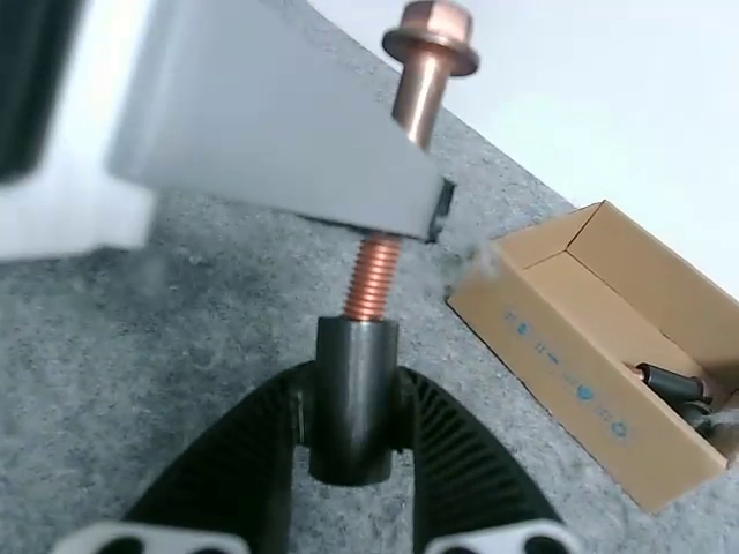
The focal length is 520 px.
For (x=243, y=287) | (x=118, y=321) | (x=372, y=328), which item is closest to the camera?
(x=372, y=328)

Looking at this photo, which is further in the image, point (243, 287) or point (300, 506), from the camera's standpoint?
point (243, 287)

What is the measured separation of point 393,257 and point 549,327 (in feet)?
0.570

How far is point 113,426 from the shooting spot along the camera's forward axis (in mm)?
198

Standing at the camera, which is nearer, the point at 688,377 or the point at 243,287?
the point at 243,287

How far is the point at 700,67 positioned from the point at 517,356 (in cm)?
27.9

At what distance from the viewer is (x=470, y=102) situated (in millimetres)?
528

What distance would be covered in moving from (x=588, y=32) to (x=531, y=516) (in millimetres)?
456

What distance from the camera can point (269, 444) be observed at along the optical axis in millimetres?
94

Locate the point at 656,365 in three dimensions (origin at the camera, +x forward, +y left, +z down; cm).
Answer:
(34.1, -17.8, 5.7)

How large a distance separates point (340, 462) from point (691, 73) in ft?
1.385

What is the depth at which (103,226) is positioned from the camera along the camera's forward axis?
4.8 cm

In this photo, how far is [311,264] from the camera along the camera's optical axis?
30.0 cm

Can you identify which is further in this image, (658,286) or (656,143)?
(656,143)

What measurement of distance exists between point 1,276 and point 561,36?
1.453 feet

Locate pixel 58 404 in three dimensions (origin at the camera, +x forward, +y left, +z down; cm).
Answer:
(19.7, 12.3, 4.8)

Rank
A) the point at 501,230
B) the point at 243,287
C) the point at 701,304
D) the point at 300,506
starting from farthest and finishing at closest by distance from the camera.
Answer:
the point at 501,230 > the point at 701,304 > the point at 243,287 > the point at 300,506

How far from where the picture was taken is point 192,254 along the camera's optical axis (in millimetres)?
275

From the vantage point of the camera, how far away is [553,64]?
0.462 m

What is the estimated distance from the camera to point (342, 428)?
0.108 meters

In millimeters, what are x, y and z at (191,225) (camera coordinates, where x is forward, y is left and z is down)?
(291, 107, -29)

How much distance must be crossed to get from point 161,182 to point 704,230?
460 millimetres

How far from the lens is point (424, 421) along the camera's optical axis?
0.106m
